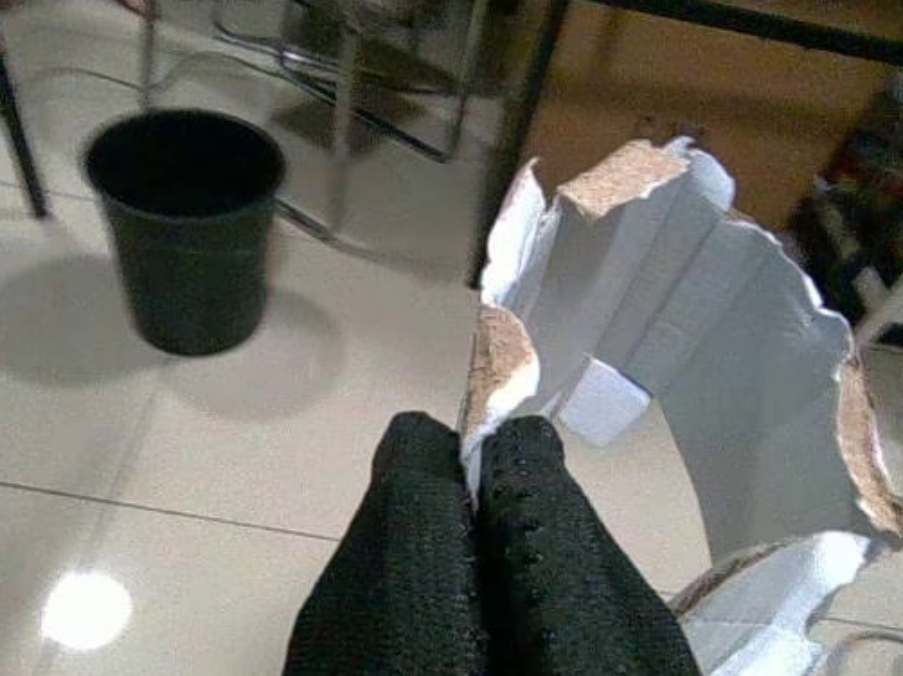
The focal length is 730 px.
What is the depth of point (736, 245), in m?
0.135
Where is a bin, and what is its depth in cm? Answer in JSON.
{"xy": [189, 227], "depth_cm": 82.3}
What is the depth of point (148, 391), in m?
0.956
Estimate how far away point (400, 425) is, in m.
0.087
